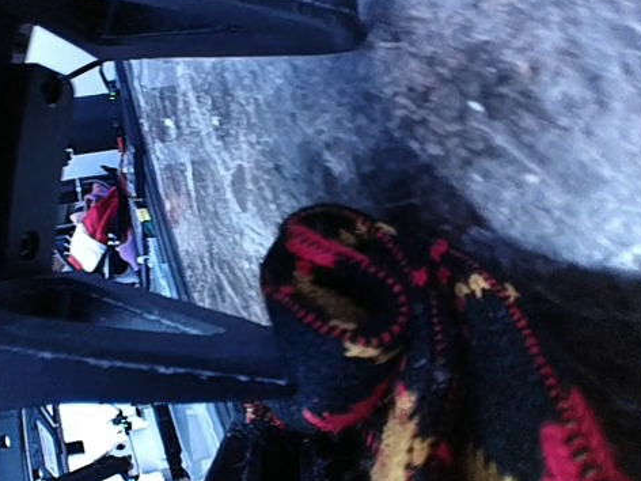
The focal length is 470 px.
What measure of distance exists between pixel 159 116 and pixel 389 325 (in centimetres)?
26.3

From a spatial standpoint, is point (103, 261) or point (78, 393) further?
point (103, 261)

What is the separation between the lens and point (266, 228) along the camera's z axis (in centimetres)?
13.0

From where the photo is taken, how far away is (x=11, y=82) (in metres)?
0.086

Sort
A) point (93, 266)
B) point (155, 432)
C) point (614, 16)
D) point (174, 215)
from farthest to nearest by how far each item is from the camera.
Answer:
point (155, 432), point (93, 266), point (174, 215), point (614, 16)

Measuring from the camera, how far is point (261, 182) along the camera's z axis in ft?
0.418

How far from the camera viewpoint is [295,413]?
66 millimetres

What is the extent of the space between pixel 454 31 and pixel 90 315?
8.6 cm

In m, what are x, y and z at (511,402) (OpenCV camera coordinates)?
(0.020, 0.017, 0.045)

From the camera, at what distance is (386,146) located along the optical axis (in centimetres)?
7.3

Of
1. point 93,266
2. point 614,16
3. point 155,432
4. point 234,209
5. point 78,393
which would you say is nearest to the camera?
point 614,16

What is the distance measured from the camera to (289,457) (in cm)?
7.9

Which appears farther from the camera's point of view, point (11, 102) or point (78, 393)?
point (11, 102)

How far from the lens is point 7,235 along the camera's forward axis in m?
0.089

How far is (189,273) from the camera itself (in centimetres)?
26.5

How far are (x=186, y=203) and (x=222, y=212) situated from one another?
0.229 feet

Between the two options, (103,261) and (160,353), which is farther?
(103,261)

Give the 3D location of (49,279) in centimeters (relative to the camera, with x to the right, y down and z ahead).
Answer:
(-5.9, 0.9, 9.0)

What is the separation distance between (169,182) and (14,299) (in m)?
0.210

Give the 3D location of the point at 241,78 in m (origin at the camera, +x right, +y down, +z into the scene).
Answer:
(-0.023, -0.047, 0.127)

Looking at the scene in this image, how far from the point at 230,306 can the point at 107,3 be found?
129 mm

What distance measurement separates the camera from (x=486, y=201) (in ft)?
0.183

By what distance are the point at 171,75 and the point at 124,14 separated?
0.142 m
